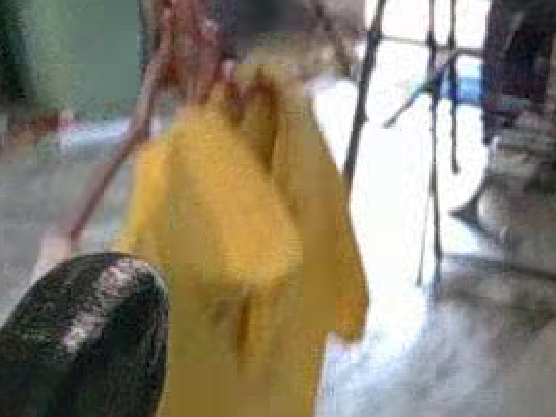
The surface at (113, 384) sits 3 inches from the camera.
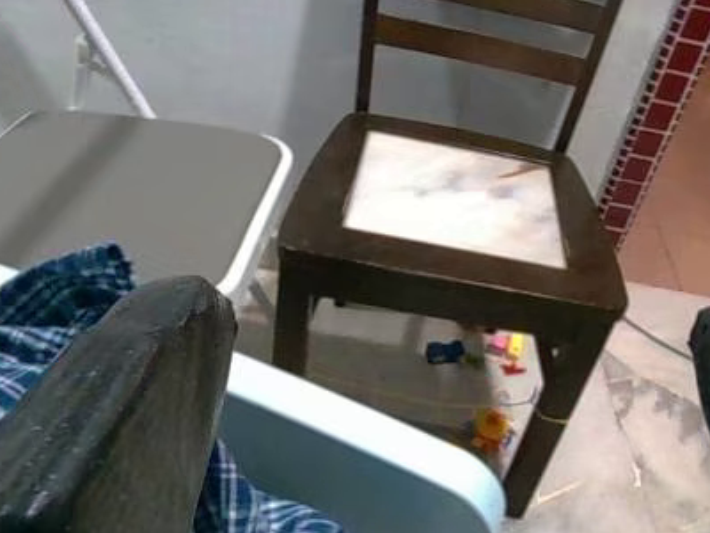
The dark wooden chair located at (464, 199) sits 38 inches from the camera.
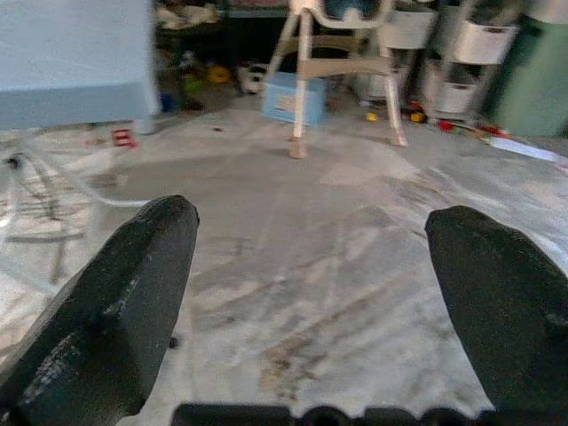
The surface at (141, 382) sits 3 inches from the camera.
